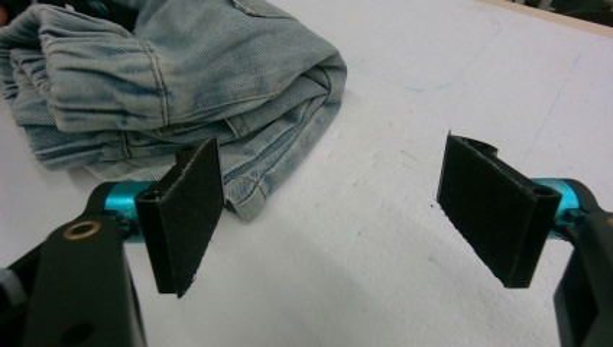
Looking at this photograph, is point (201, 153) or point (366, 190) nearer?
point (201, 153)

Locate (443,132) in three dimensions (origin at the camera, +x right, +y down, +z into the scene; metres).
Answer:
(0.096, -0.028, 0.219)

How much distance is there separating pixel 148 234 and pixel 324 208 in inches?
4.55

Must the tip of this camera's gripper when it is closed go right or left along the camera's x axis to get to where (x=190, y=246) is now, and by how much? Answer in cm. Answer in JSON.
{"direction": "left", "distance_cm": 4.0}

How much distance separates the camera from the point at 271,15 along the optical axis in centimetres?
19.8

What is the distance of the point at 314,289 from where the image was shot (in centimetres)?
15.0

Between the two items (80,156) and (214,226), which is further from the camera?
(80,156)

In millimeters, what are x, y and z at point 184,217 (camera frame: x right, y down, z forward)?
(-32, 12, 83)

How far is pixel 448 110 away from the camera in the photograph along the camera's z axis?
0.233m

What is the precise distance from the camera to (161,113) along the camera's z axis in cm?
16.1

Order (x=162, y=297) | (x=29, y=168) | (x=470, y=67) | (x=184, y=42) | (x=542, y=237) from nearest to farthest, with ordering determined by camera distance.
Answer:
(x=542, y=237)
(x=162, y=297)
(x=184, y=42)
(x=29, y=168)
(x=470, y=67)

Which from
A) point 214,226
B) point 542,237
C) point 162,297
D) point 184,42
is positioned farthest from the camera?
point 184,42

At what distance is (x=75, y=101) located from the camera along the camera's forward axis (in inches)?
5.69

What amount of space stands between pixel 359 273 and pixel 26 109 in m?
0.193

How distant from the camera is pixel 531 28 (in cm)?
31.3

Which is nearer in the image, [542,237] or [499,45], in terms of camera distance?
[542,237]

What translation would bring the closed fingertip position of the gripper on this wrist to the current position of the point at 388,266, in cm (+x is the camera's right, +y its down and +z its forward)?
(3.2, 4.0, 4.5)

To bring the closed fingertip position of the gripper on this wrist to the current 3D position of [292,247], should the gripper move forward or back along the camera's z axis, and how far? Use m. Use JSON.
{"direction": "forward", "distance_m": 0.052}

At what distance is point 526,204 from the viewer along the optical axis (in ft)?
0.246

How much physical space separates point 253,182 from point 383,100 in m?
0.130

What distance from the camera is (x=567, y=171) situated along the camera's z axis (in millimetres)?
195

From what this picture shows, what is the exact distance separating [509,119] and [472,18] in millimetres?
164

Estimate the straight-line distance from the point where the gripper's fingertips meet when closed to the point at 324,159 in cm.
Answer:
9.3

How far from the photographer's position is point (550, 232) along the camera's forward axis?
0.258 ft

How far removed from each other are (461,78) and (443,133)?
0.244 feet

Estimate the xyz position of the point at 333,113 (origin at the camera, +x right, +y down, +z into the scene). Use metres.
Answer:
(0.020, -0.043, 0.230)

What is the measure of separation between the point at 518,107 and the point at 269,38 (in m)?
0.190
